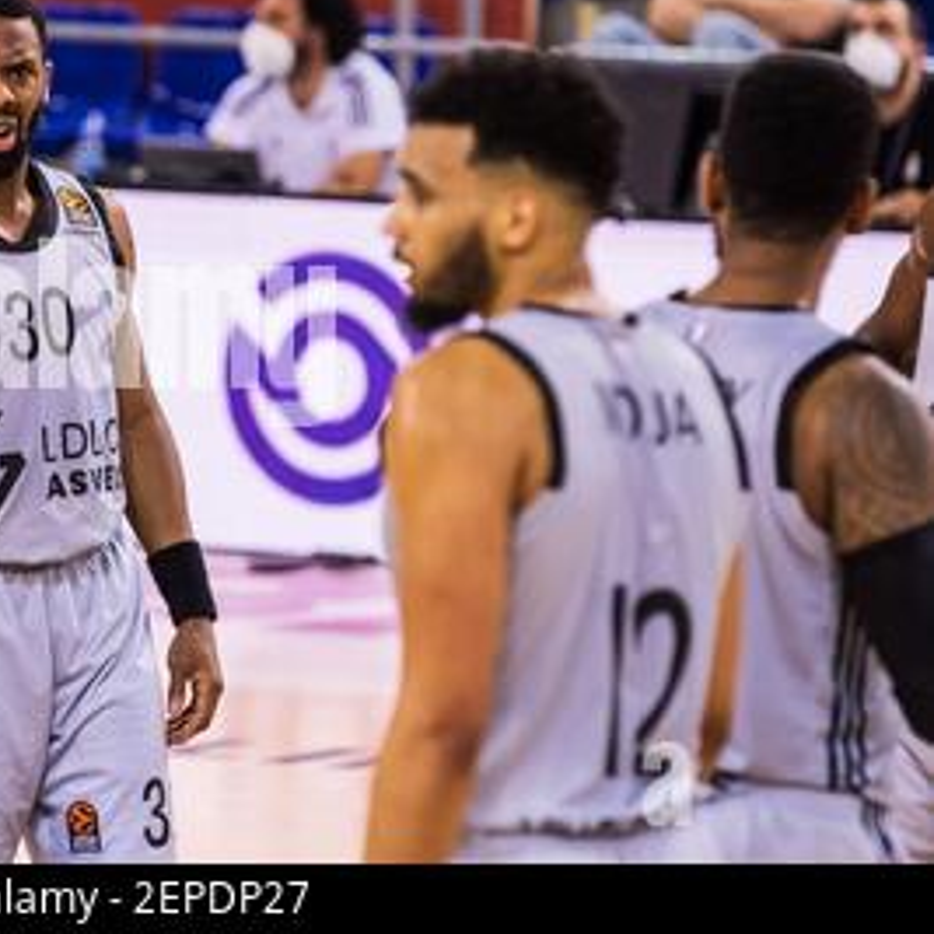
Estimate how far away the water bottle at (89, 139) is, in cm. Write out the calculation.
Opposite edges: (102, 111), (76, 173)
Actual size ≈ 29.4 cm
Apparent size = sqrt((102 - 76)^2 + (173 - 111)^2) = 67 px
Focal length ≈ 4160 px
Distance = focal length * actual size / apparent size = 4160 * 29.4 / 67 = 1825.4 cm
